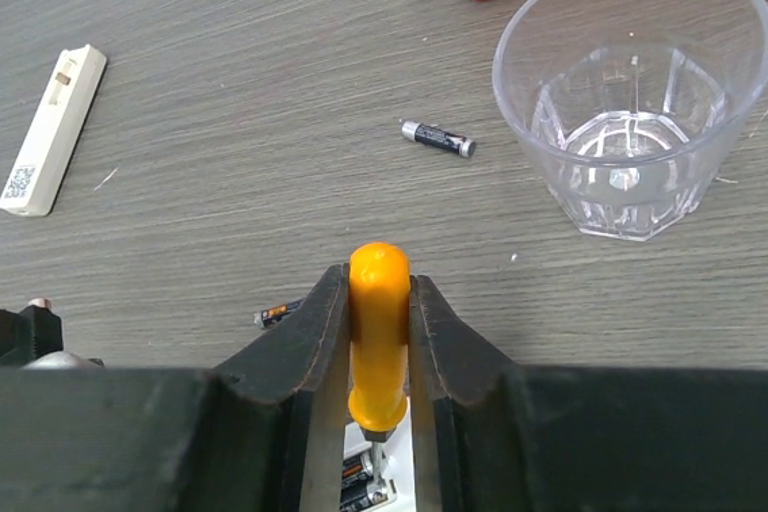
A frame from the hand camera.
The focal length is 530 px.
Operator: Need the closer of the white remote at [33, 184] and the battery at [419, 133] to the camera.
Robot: The nearer one is the battery.
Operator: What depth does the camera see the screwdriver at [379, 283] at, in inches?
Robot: The depth is 4.8 inches.
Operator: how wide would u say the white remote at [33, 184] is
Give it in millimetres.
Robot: 37 millimetres, roughly.
